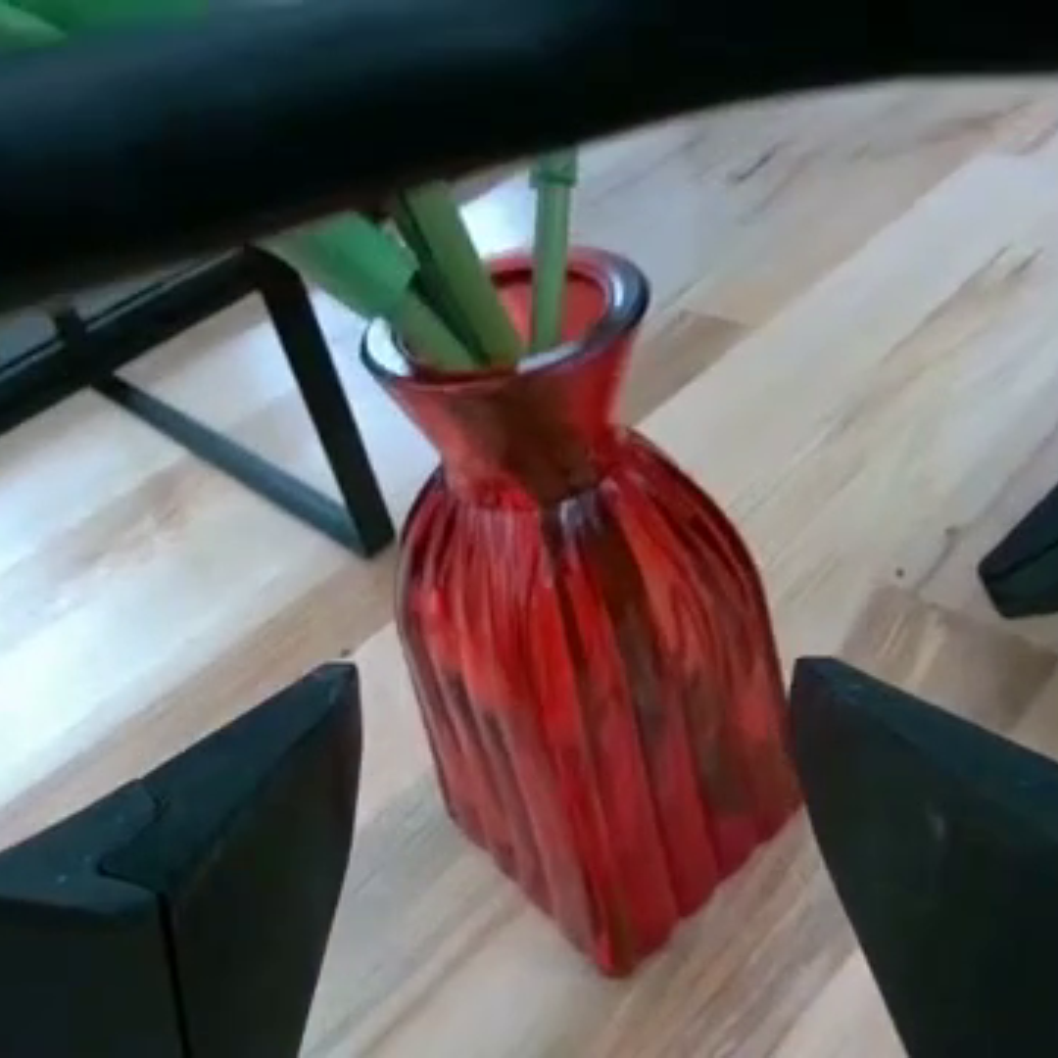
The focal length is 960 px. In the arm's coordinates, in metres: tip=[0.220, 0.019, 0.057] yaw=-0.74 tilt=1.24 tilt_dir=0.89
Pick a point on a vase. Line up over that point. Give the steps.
Vase: pixel (586, 618)
Spot straight below the gripper: (641, 1011)
Gap right in the picture ≈ 0.000 m
Gap up in the picture ≈ 0.025 m
Picture right, in the arm's axes = (cos(yaw), sin(yaw)) = (cos(-0.74), sin(-0.74)) = (0.738, -0.674)
Picture up, in the arm's axes = (-sin(yaw), cos(yaw)) = (0.674, 0.738)
Move = gap right * picture right + gap up * picture up = 0.000 * (0.738, -0.674) + 0.025 * (0.674, 0.738) = (0.017, 0.018) m
Target = tip + move = (0.220, 0.019) + (0.017, 0.018) = (0.237, 0.037) m
Distance to move = sqrt(0.017^2 + 0.018^2) = 0.025 m
Already lined up (within 0.02 m)? 0.025 >= 0.02, so no
